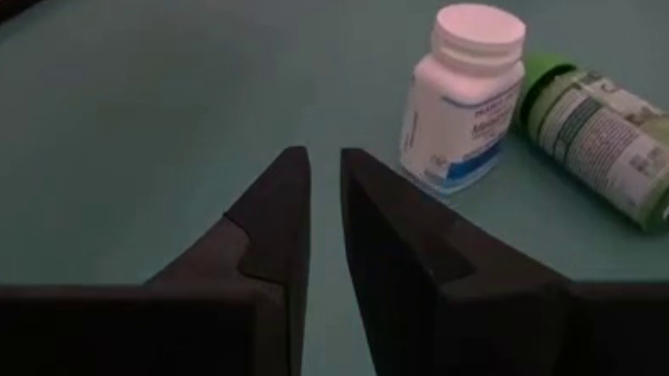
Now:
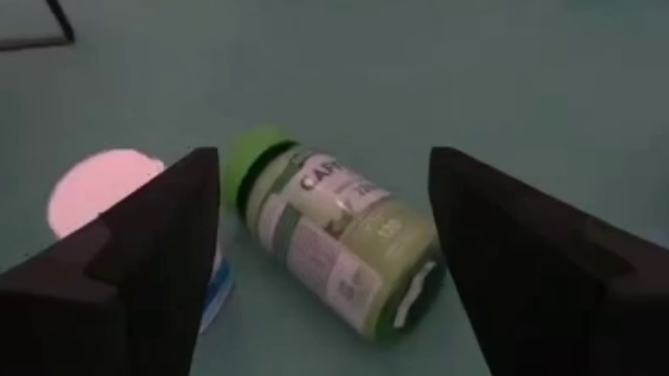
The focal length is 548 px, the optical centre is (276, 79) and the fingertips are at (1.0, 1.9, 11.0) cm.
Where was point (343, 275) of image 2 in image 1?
[639, 151]
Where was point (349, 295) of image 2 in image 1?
[641, 167]
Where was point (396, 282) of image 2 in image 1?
out of view
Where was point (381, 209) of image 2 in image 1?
out of view
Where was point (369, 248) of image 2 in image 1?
out of view
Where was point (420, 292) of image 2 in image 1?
out of view
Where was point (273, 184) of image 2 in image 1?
[573, 84]
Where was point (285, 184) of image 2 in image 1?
[584, 86]
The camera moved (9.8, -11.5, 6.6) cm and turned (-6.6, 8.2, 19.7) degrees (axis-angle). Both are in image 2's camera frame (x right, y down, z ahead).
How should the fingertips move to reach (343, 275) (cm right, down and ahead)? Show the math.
Match in image 1: (639, 151)
Lens distortion: small
Corrected for the turn = (639, 151) rotated by (6.6, -8.2, -19.7) degrees = (530, -19)
Parallax in y = -19 - 275 = -294 px
Pixels from centre = -19 - 79 = -98 px
Depth = (focal length * move down - pixels from centre * move ahead) / parallax = (548 * (-11.5) - (-98) * 6.6) / (-294) = (-6302 - (-646.8)) / (-294) = -5655.2 / (-294) = 19.2 cm
Right of the camera = (x - centre x) * depth / focal length = (343 - 276) * 19.2 / 548 = 2.3 cm
Down from the camera = (y - centre y) * depth / focal length = (275 - 79) * 19.2 / 548 = 6.9 cm
From the fingertips = (right, down, depth) - fingertips = (2.3, 6.9, 19.2) - (1.0, 1.9, 11.0) = (1.3, 5.0, 8.2) cm
Between the fingers? no
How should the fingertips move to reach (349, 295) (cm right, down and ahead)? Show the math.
Match in image 1: (641, 167)
Lens distortion: small
Corrected for the turn = (641, 167) rotated by (6.6, -8.2, -19.7) degrees = (536, -5)
Parallax in y = -5 - 295 = -300 px
Pixels from centre = -5 - 79 = -84 px
Depth = (focal length * move down - pixels from centre * move ahead) / parallax = (548 * (-11.5) - (-84) * 6.6) / (-300) = (-6302 - (-554.4)) / (-300) = -5747.6 / (-300) = 19.2 cm
Right of the camera = (x - centre x) * depth / focal length = (349 - 276) * 19.2 / 548 = 2.6 cm
Down from the camera = (y - centre y) * depth / focal length = (295 - 79) * 19.2 / 548 = 7.6 cm
From the fingertips = (right, down, depth) - fingertips = (2.6, 7.6, 19.2) - (1.0, 1.9, 11.0) = (1.6, 5.7, 8.2) cm
Between the fingers? no
